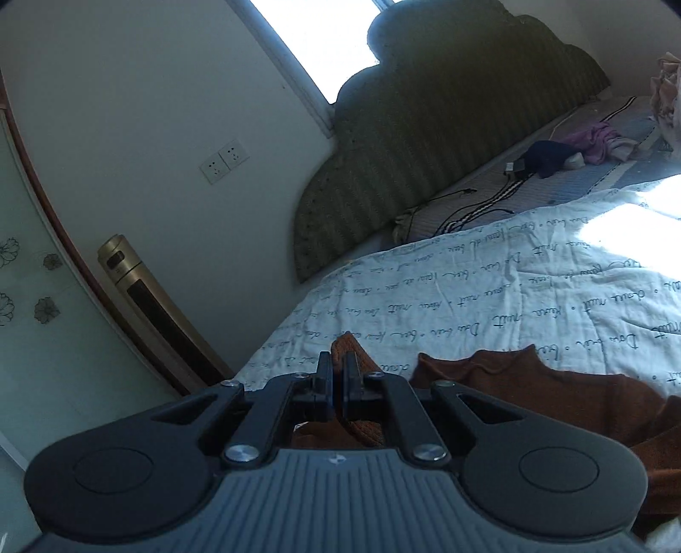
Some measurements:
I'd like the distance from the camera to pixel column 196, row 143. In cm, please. Roughly 101.0 centimeters.
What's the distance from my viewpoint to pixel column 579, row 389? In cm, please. Roughly 24.0 centimeters.
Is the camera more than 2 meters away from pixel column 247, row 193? No.
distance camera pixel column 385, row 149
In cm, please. Roughly 106.7 centimeters.
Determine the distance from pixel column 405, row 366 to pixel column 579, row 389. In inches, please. Roughly 9.8 inches.
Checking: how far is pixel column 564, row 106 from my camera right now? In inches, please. Roughly 42.7 inches.
